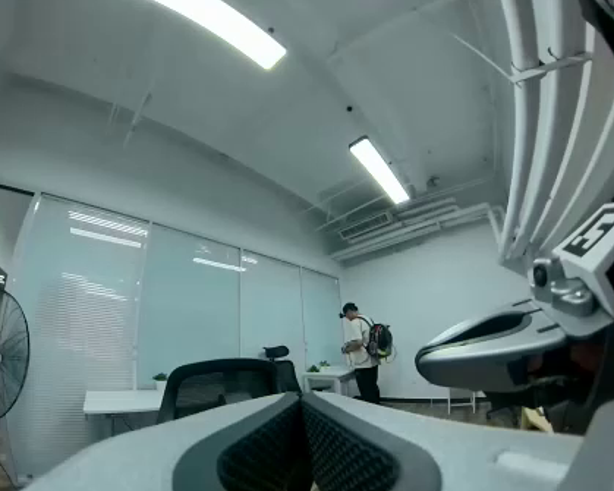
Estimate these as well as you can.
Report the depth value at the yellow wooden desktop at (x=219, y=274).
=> I can't find the yellow wooden desktop in this picture.
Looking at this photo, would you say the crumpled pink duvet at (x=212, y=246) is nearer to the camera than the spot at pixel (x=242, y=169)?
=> I can't spot any crumpled pink duvet.
